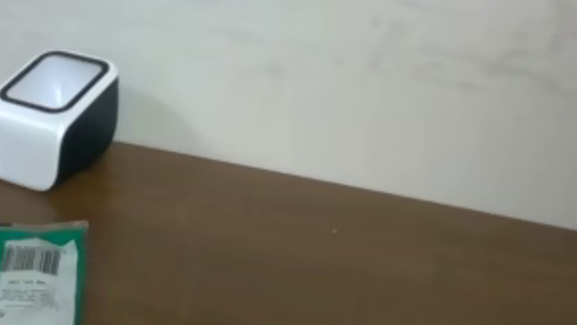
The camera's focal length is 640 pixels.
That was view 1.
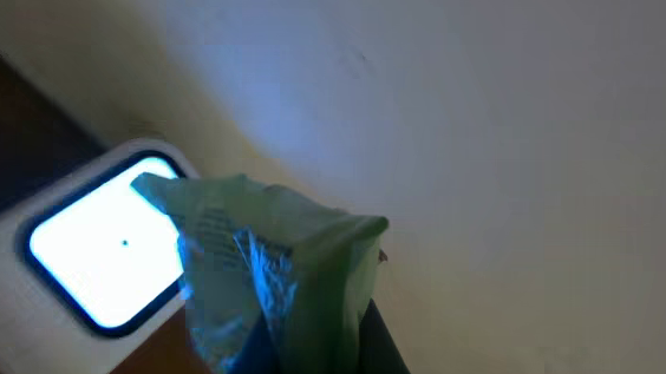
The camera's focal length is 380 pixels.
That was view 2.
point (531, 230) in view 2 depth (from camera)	21.2 cm.
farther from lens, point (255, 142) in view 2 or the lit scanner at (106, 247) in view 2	Point (255, 142) in view 2.
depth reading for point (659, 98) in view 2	15.3 cm.
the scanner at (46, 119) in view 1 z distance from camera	50.8 cm.
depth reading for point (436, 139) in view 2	19.3 cm.
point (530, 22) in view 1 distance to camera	56.0 cm.
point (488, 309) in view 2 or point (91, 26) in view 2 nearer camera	Point (91, 26) in view 2.
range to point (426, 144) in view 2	19.6 cm.
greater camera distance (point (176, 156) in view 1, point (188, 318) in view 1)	Point (176, 156) in view 1.
